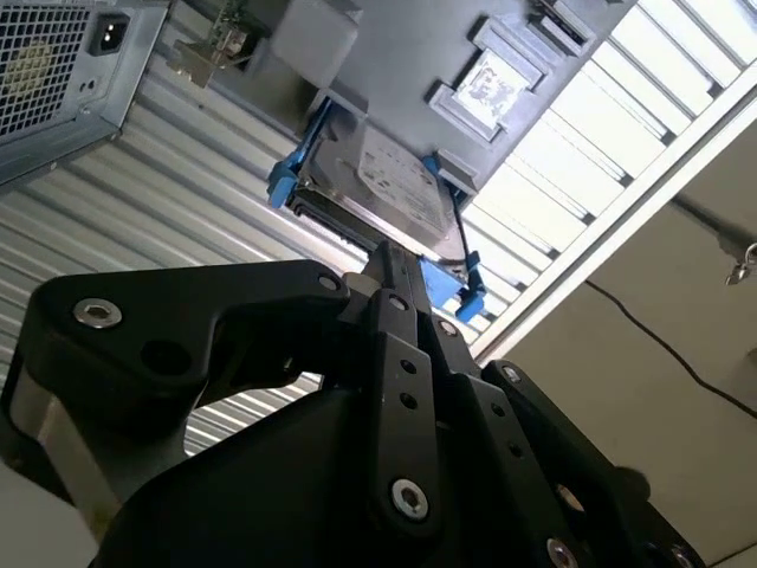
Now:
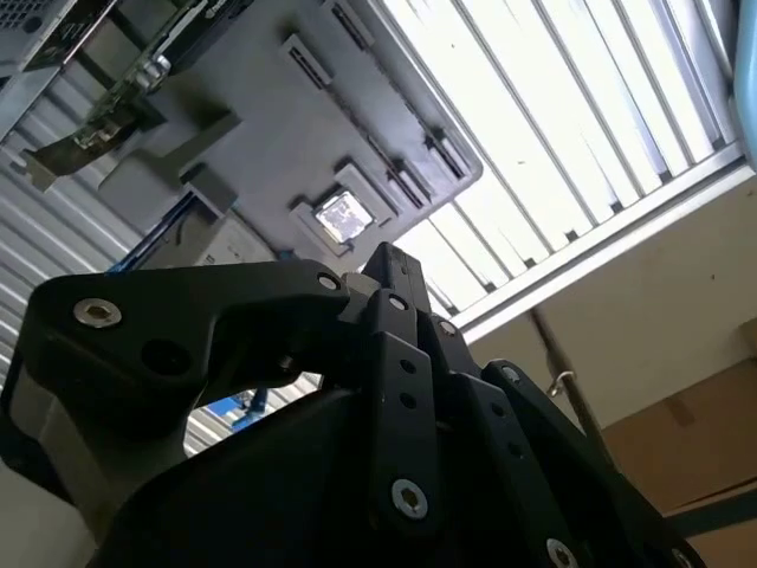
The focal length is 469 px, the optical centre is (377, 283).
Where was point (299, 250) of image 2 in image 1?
[445, 147]
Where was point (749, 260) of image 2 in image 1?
out of view
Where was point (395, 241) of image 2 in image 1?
[550, 108]
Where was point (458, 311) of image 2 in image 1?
[631, 179]
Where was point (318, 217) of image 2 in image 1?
[462, 97]
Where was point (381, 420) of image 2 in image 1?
on the gripper
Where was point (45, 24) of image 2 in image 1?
out of view
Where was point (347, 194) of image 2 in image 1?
[491, 59]
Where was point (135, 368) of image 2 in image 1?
on the gripper
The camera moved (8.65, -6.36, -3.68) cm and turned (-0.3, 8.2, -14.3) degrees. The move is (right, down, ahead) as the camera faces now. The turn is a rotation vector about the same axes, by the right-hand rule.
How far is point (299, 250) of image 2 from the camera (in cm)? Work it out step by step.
Same point in image 1: (445, 147)
Lens distortion: small
Corrected for the turn = (445, 147) rotated by (0.3, -8.2, 14.3) degrees = (409, 159)
Parallax in x = 409 - 299 = 110 px
Pixels from centre = 409 - 377 = 32 px
Depth = (focal length * move right - pixels from centre * move ahead) / parallax = (469 * 8.65 - 32 * (-3.68)) / 110 = (4056.85 - (-117.76)) / 110 = 4174.61 / 110 = 38.0 cm
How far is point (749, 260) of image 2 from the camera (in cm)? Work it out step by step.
Same point in image 1: out of view, so can't triangulate
Depth ≈ 119.3 cm
